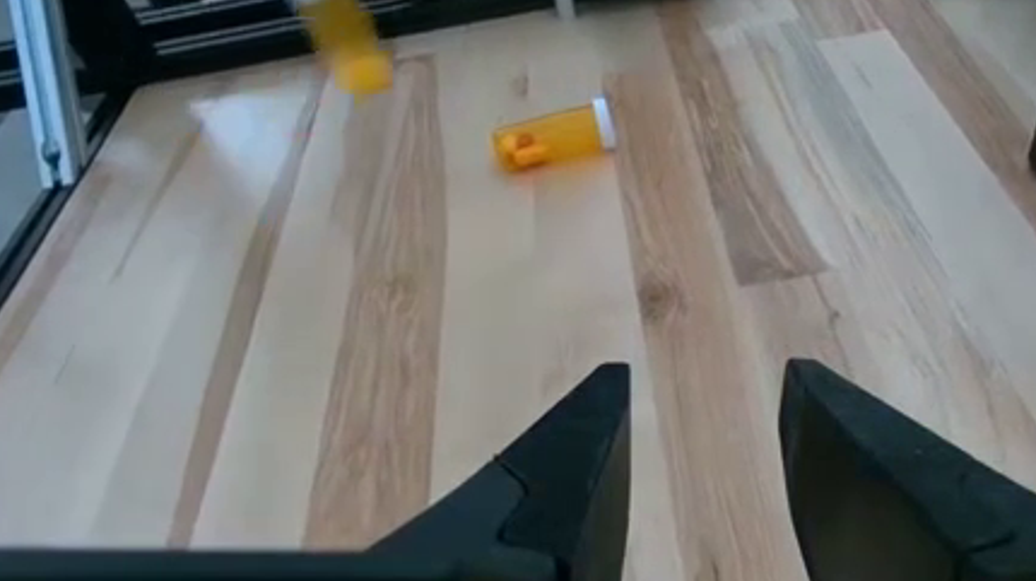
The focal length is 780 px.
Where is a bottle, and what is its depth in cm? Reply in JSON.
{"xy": [562, 136], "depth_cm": 41.2}
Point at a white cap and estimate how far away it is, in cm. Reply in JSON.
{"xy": [601, 102], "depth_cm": 41.2}
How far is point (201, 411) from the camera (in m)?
0.33
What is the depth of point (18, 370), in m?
0.36
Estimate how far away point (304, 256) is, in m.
0.39
